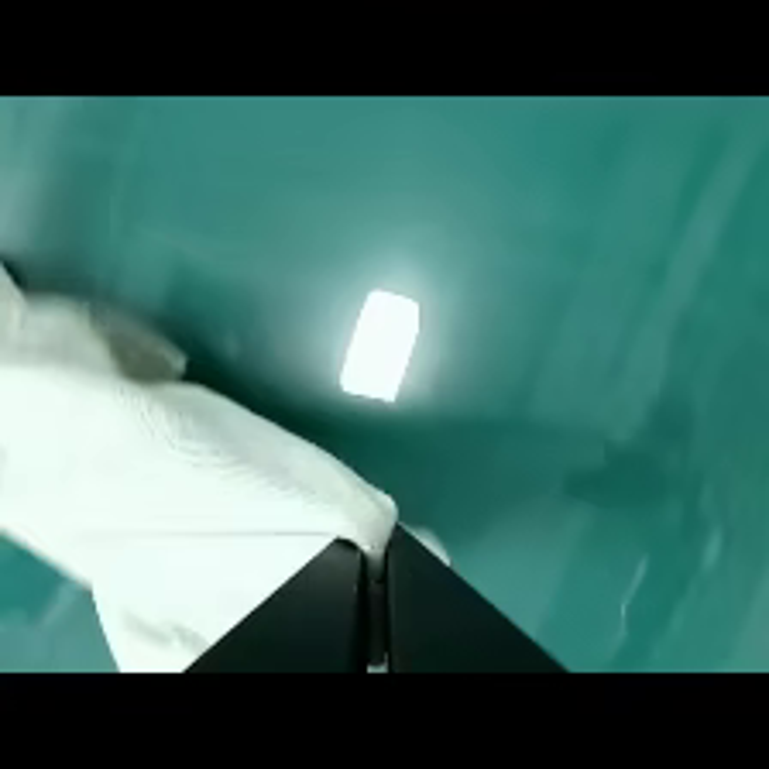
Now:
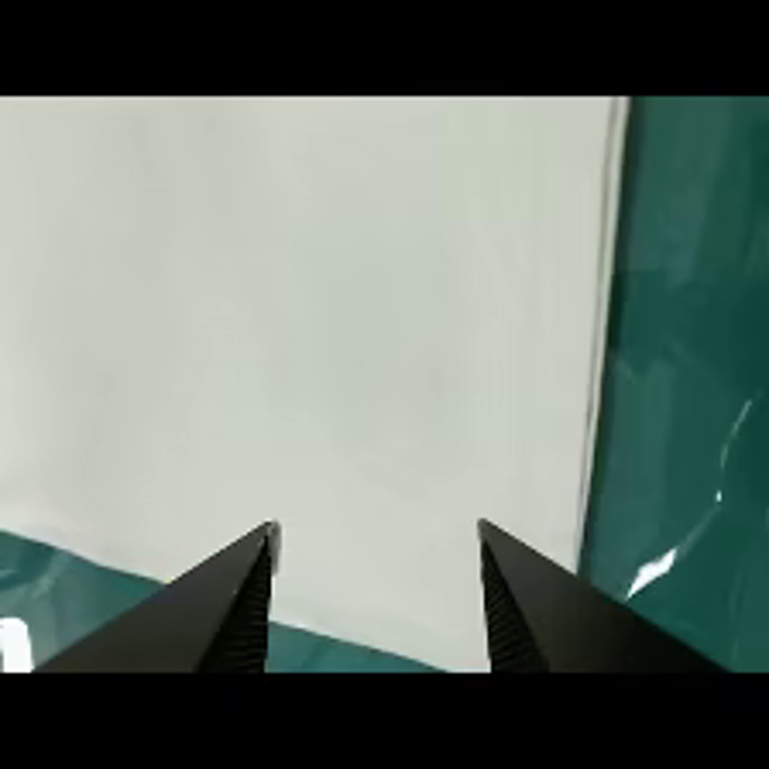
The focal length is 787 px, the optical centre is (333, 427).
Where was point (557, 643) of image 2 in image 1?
on the gripper
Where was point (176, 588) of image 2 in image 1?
on the gripper
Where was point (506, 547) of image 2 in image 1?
on the gripper
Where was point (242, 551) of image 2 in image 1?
on the gripper
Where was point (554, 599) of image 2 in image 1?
on the gripper
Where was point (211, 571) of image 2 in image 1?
on the gripper
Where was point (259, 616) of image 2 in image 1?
on the gripper
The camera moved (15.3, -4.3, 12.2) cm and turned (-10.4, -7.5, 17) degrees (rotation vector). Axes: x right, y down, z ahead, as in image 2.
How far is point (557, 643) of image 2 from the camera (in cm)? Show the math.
Match in image 1: it moves with the camera, so can't triangulate
Depth ≈ 12.1 cm
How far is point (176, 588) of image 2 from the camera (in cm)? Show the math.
Match in image 1: it moves with the camera, so can't triangulate
Depth ≈ 13.0 cm
